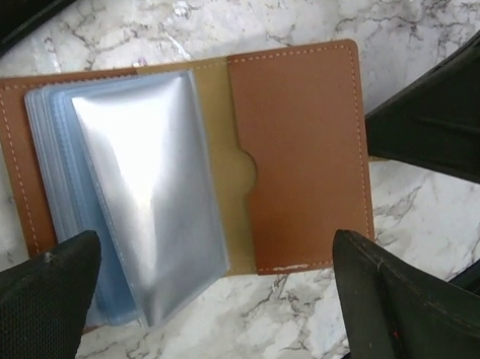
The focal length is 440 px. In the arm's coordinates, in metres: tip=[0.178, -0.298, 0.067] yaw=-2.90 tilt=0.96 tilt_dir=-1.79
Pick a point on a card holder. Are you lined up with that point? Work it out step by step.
Card holder: at (300, 148)
Going straight down, the gripper lands at: (170, 226)
Gap right in the image ≈ 0.057 m
Gap up in the image ≈ 0.032 m
Image right, in the arm's axes = (cos(yaw), sin(yaw)) = (cos(-2.90), sin(-2.90)) = (-0.971, -0.239)
Image up, in the arm's axes = (-sin(yaw), cos(yaw)) = (0.239, -0.971)
Move = gap right × image right + gap up × image up = 0.057 × (-0.971, -0.239) + 0.032 × (0.239, -0.971) = (-0.048, -0.045) m
Target = tip + move = (0.178, -0.298) + (-0.048, -0.045) = (0.130, -0.343) m
Distance to move = √((-0.048)² + (-0.045)²) = 0.066 m
Lined up (within 0.02 m)? 0.066 ≥ 0.02, so no
